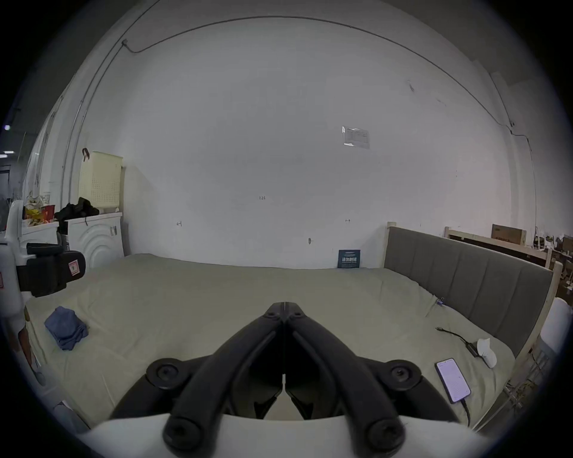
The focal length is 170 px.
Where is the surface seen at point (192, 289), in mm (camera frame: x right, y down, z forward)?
(-450, 288, 696)

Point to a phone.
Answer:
[452, 384]

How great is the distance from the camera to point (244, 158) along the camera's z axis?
108.6 cm

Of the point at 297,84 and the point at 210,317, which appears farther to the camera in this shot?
the point at 297,84

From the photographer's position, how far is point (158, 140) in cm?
103.2

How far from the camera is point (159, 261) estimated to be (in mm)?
990

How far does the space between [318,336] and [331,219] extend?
113.2 cm

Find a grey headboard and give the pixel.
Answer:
(470,279)

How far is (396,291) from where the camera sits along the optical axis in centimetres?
70.8

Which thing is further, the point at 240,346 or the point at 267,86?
the point at 267,86

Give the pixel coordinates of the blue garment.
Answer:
(66, 326)

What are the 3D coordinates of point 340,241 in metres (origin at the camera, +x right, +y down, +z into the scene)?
(0.385, 0.083, 1.174)

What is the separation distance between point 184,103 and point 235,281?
4.858 feet

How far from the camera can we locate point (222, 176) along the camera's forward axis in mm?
1095

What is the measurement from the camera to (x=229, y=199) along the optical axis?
3.664 ft

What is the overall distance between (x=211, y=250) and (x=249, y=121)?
98.7cm

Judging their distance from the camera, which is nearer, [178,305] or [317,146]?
[178,305]

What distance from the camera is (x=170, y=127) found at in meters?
1.02

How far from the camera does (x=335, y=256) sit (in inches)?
46.70

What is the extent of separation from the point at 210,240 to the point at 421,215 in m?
1.73
